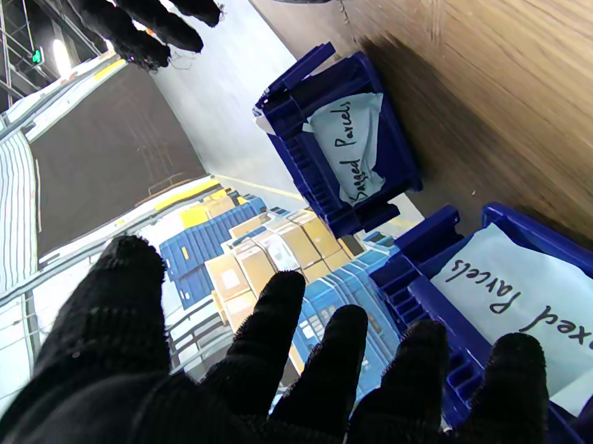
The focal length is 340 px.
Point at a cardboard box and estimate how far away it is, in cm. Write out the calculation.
Pixel: (225, 273)
Edges: (214, 286), (242, 272)
Size in pixels = sqrt((242 - 214)^2 + (286 - 272)^2) = 31 px
True size: about 5.4 cm
Distance from the camera = focal length * true size / size in pixels = 340 * 5.4 / 31 = 59.2 cm
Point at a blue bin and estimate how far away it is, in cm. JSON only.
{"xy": [299, 91], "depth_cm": 39.7}
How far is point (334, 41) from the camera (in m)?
0.49
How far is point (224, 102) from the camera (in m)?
0.85
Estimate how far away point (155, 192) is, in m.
0.75
